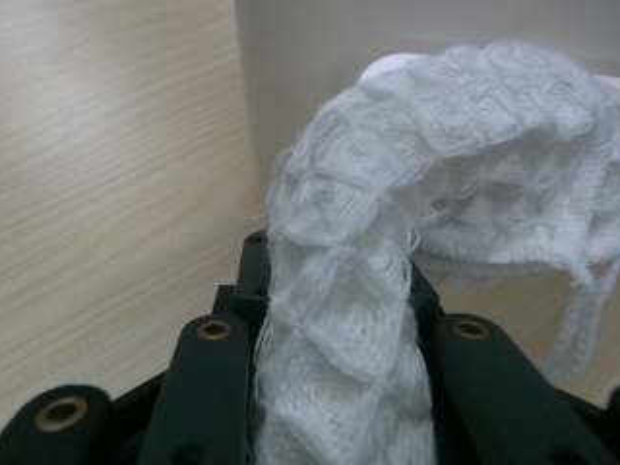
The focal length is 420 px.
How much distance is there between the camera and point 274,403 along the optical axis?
67 millimetres

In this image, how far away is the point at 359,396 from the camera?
65 mm

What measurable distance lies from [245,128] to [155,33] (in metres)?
0.131

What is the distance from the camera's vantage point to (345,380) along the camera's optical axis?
6.7 centimetres

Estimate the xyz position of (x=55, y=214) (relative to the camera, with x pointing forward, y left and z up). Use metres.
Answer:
(0.217, 0.137, 0.010)

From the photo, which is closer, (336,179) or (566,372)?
(336,179)

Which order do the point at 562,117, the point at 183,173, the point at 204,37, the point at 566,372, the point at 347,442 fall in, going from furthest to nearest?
1. the point at 204,37
2. the point at 183,173
3. the point at 566,372
4. the point at 562,117
5. the point at 347,442

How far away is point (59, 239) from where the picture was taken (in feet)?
0.683

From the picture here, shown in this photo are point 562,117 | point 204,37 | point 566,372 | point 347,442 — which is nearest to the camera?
point 347,442

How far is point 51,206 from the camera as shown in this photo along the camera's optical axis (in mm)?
220

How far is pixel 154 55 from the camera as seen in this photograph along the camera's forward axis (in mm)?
301

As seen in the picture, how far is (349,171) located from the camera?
0.079 meters

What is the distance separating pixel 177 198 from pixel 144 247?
34 millimetres

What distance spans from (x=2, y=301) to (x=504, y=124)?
216 mm

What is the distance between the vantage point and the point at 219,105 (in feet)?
0.893

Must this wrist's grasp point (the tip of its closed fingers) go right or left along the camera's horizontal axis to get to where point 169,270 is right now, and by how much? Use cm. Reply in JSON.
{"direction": "left", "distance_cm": 7.1}

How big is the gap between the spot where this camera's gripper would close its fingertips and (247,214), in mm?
117

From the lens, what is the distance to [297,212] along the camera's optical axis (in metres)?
0.079

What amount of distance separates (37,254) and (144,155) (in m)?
0.080

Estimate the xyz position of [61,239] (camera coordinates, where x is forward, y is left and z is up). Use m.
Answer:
(0.208, 0.129, -0.003)

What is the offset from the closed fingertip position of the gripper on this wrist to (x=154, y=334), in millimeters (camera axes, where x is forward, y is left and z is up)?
(70, 72, -38)

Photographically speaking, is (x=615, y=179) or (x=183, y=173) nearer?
(x=615, y=179)

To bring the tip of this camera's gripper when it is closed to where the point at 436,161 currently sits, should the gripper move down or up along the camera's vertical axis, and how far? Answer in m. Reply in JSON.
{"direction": "up", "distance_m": 0.021}

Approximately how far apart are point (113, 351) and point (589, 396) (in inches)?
8.01

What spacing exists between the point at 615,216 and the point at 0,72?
35.7 centimetres

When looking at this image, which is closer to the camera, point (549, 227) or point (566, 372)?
point (549, 227)

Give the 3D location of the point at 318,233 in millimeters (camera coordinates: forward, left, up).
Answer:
(74, -1, 0)
